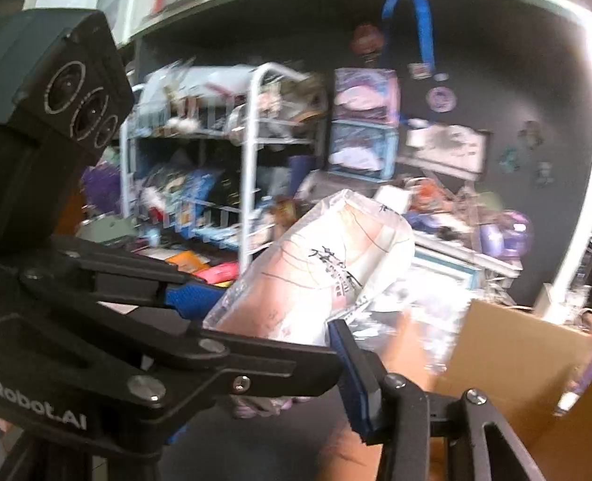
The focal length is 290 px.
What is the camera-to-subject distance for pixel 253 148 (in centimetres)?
38.0

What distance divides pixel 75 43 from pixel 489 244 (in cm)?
42.9

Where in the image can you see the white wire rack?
(250, 159)

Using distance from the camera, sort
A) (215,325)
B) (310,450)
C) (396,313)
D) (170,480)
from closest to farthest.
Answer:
(215,325) < (170,480) < (310,450) < (396,313)

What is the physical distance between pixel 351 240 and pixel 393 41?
53.9 centimetres

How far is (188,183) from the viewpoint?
50.4 centimetres

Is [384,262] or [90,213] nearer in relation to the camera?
[384,262]

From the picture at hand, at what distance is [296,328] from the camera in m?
0.104

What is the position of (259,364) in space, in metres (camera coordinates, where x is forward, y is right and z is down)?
(0.069, -0.009, 0.032)

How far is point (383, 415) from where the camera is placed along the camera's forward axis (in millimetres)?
65

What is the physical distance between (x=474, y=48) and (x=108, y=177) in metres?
0.887

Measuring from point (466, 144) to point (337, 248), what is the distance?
50.1cm

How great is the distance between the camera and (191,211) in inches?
19.23

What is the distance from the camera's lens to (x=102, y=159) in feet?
2.102

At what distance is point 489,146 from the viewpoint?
43.2cm

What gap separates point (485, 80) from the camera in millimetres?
391

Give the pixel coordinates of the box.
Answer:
(513, 379)

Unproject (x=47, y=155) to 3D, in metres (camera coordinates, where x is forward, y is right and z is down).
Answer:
(0.061, -0.075, -0.028)

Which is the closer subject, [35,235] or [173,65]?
[35,235]
